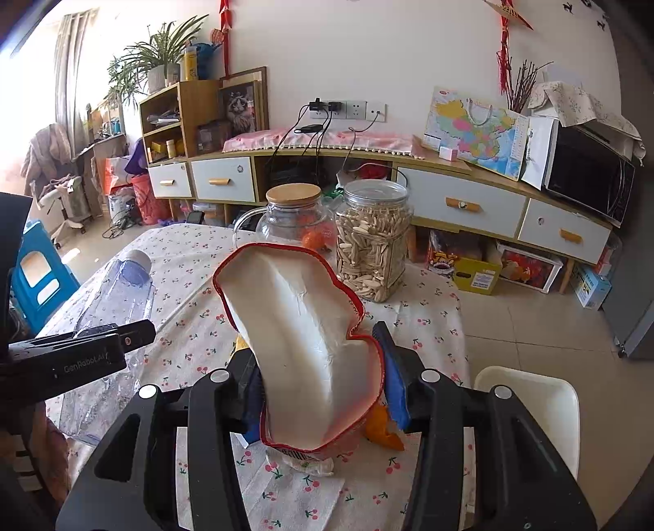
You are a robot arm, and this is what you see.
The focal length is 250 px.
Looking at this photo, is the surface at <129, 170> farther from the camera than the surface at <434, 382>? Answer: Yes.
10 inches — is the surface at <412, 197> closer than that to the camera? Answer: No.
Estimate how far from the lens the surface at <279, 422> is. Answer: 3.2 inches.
